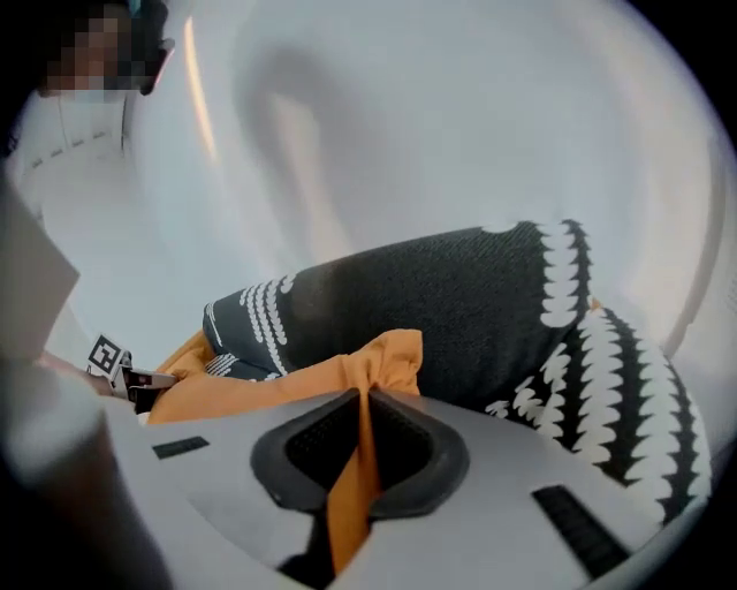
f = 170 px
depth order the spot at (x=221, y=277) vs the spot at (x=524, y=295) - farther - the spot at (x=221, y=277)
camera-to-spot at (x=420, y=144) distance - 17.3 centimeters
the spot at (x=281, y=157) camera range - 24.3 centimeters
